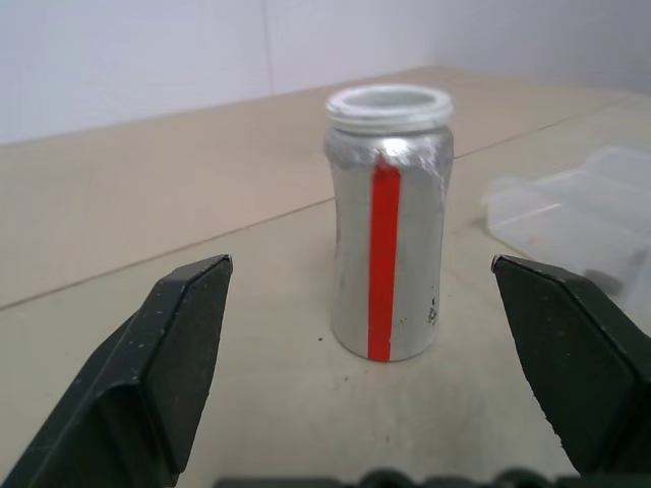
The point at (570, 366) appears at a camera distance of 7 cm.
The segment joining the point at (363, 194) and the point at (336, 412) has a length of 9 cm.
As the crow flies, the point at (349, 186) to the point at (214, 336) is 8 cm.
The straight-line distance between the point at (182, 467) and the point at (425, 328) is 13 cm.
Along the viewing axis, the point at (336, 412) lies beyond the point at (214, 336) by 7 cm.
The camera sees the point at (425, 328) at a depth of 18 cm.
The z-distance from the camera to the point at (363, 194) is 14 cm.
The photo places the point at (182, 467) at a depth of 7 cm.
